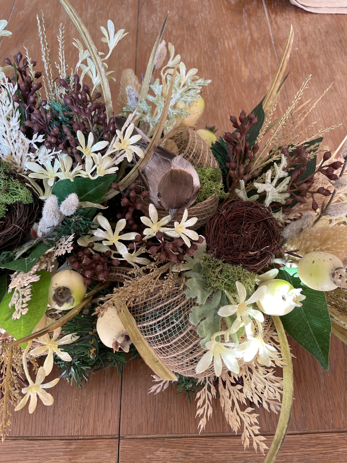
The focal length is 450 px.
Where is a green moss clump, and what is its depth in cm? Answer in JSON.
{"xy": [226, 275], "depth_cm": 37.5}
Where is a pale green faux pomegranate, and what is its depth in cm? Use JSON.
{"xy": [279, 298], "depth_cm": 36.8}
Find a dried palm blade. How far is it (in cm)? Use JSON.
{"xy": [148, 148], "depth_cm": 36.8}
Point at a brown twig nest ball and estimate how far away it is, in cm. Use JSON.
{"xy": [244, 234], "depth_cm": 37.3}
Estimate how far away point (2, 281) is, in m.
0.40
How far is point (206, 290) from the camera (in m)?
0.38
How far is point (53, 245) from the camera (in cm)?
37.9
